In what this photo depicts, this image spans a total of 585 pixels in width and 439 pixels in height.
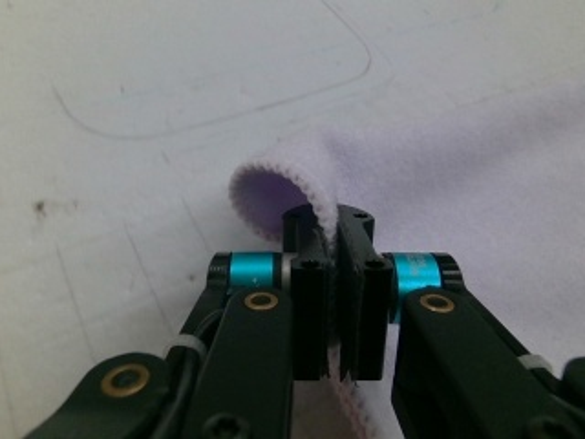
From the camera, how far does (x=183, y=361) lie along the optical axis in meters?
0.06

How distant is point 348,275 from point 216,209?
61mm

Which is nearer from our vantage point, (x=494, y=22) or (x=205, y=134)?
(x=205, y=134)

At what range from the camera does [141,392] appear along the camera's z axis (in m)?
0.05

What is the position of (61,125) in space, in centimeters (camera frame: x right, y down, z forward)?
(-8.3, -3.4, 13.9)

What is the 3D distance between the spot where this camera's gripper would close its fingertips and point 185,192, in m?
0.05

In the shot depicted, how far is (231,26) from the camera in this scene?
0.19 m

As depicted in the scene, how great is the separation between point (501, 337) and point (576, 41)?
0.28 meters

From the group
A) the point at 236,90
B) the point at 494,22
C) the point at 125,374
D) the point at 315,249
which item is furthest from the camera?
the point at 494,22

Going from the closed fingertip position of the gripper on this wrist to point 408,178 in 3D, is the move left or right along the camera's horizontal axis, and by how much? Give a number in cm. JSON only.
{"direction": "right", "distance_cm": 3.7}

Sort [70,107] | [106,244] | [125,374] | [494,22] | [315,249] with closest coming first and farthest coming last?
[125,374] < [315,249] < [106,244] < [70,107] < [494,22]

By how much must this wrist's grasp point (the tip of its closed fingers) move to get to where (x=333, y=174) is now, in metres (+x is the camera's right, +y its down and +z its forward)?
(0.006, -0.023, 0.022)

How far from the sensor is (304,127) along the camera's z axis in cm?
16.3

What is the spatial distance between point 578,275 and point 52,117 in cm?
20.1

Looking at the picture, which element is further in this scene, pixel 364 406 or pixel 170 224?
pixel 170 224

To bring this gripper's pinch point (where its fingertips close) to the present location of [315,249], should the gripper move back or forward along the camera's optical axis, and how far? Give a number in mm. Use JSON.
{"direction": "back", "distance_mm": 28}

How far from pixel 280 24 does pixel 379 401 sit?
182mm

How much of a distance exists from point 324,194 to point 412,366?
0.144ft

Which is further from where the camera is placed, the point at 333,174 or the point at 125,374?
the point at 333,174

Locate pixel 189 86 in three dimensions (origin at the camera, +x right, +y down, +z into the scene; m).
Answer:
(-0.043, -0.055, 0.163)

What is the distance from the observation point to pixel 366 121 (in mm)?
173

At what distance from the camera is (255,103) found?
165 mm

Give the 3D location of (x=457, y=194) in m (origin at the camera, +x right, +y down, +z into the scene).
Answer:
(0.066, -0.010, 0.159)

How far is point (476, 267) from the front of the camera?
14.0 centimetres

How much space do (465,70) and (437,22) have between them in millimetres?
45

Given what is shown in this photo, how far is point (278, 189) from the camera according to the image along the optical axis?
0.370 ft

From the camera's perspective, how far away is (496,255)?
14.6cm
